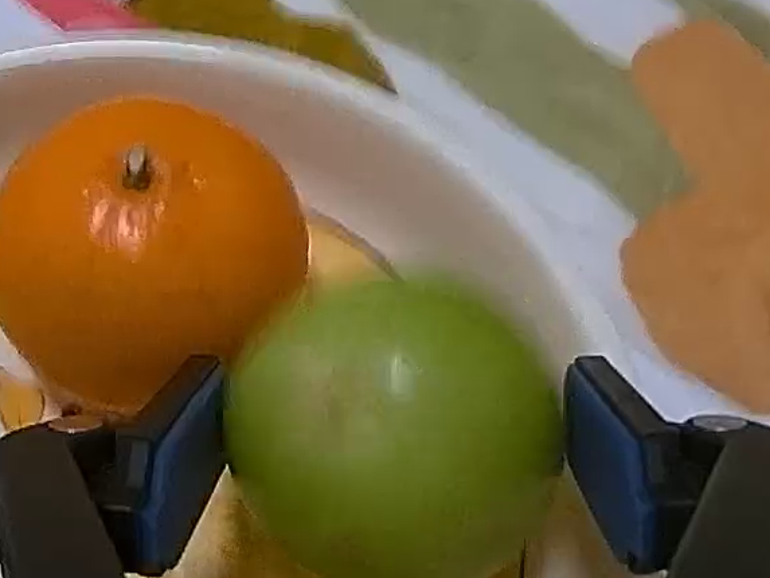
1. the green fruit how wide
Roughly 4.8 cm.
2. what is distance of the green fruit to the camera
It's 12.7 cm away.
3. Estimate the camera's range to the mandarin at x=145, y=238.
16.7 cm.
